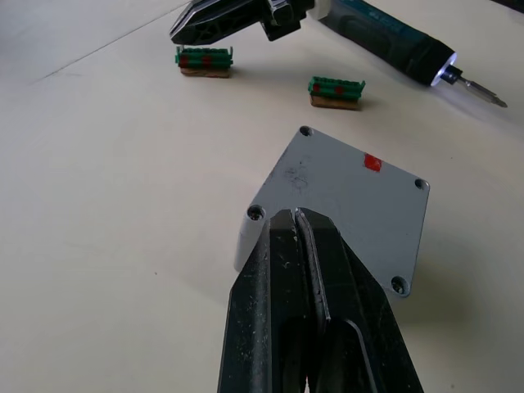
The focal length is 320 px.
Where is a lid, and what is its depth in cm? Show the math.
Location: (345, 196)
Endpoints: (256, 195), (421, 227)
Span in the image = sqrt((421 - 256)^2 + (227 - 195)^2) = 168 px
Real span ≈ 8.2 cm
Depth = focal length * real span / span in the image = 320 * 8.2 / 168 = 15.6 cm
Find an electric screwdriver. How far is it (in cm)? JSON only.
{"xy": [385, 37], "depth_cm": 32.0}
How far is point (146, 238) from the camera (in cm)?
19.0
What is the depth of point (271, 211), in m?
0.15
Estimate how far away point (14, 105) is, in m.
0.23
